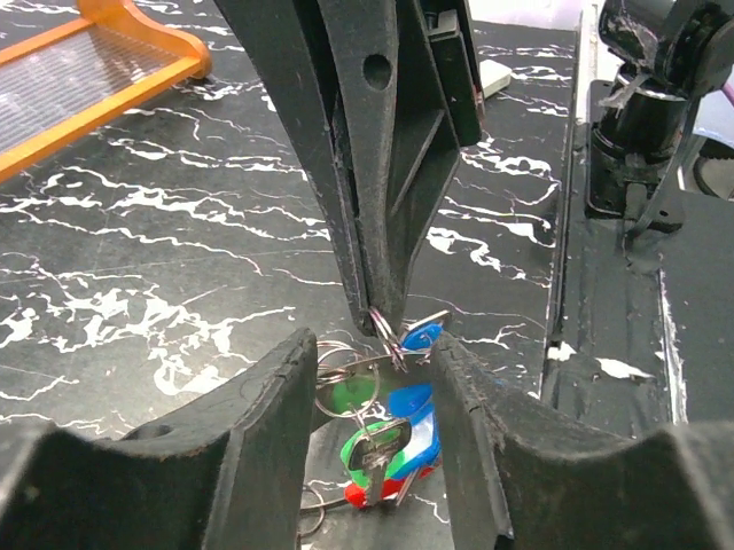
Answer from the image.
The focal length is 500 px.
estimated 3D distance, the point at x=406, y=78 to the point at x=716, y=193: 35 centimeters
extra camera distance the point at x=235, y=165 compared to the point at x=117, y=356: 12 centimeters
the point at x=406, y=78 camera range: 16 centimeters
the point at x=85, y=276 distance from viewpoint: 34 centimeters
depth of the point at x=716, y=193: 38 centimeters
the point at x=16, y=117 or the point at x=161, y=303 nearer camera: the point at x=161, y=303
Euclidean the point at x=161, y=303–the point at x=117, y=356: 4 centimeters
